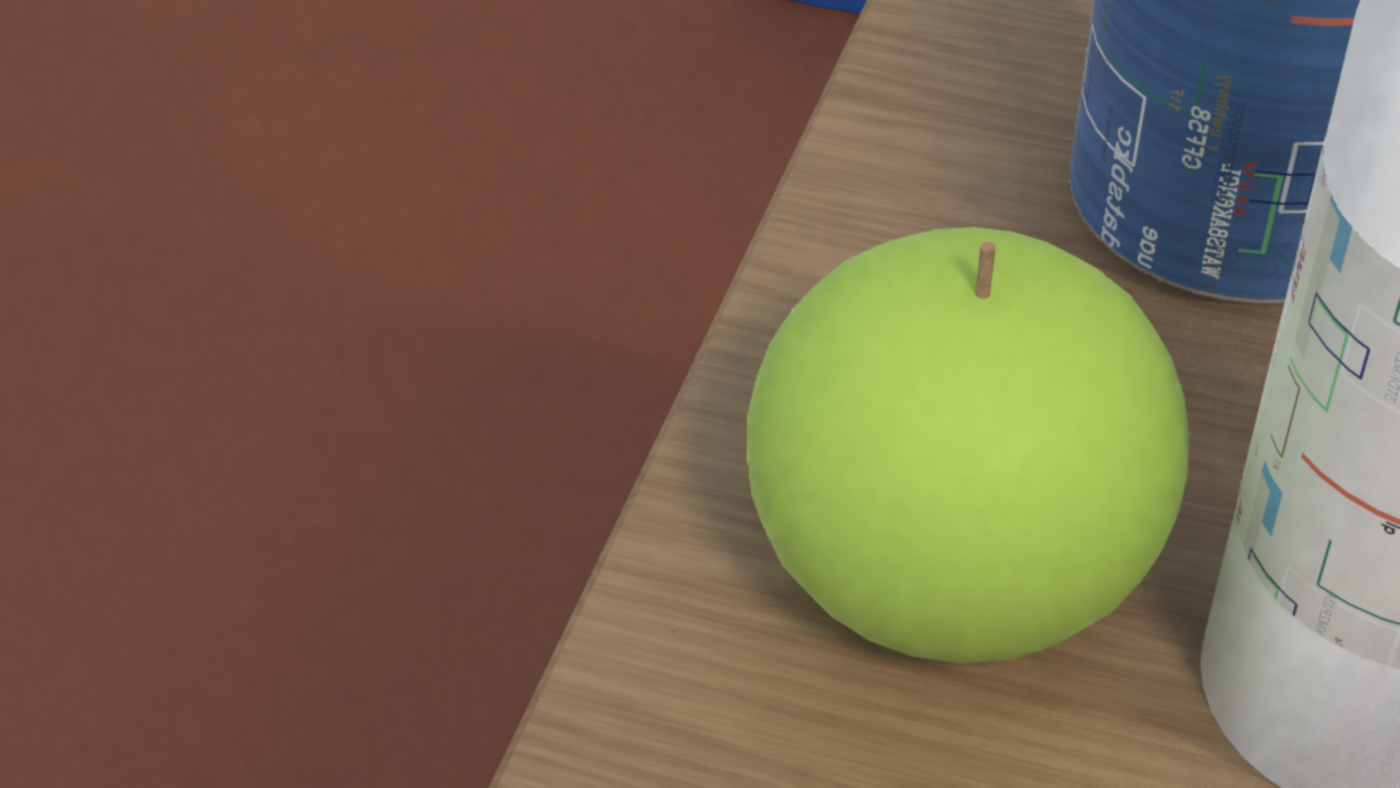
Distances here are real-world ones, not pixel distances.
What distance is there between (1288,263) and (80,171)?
1.42 meters

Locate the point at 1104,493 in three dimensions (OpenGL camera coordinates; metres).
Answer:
(0.065, -0.016, -0.367)

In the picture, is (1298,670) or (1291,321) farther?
(1298,670)

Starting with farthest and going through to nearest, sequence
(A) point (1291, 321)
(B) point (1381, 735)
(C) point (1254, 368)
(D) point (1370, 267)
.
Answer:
(C) point (1254, 368)
(B) point (1381, 735)
(A) point (1291, 321)
(D) point (1370, 267)

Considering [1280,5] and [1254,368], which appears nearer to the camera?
[1280,5]

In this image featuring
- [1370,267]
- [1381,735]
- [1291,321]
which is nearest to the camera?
[1370,267]

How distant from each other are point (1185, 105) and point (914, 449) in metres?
0.12

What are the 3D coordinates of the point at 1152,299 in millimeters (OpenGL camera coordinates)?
(95, 20, -478)

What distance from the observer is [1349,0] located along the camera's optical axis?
0.42m

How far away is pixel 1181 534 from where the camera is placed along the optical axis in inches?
16.98

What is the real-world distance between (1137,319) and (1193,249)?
0.290ft

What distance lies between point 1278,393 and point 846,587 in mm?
77

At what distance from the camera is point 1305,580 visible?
0.36 metres

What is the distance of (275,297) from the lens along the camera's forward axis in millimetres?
1639

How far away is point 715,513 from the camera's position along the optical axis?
435mm

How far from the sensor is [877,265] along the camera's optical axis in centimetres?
38.6

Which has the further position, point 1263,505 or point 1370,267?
point 1263,505

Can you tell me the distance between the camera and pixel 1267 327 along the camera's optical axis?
1.549 feet

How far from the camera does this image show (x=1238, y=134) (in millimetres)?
444

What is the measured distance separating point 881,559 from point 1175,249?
133mm

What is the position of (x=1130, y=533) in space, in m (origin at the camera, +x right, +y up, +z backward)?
(0.070, -0.023, -0.373)

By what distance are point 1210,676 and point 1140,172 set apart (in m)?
0.11

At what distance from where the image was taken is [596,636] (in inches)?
16.29
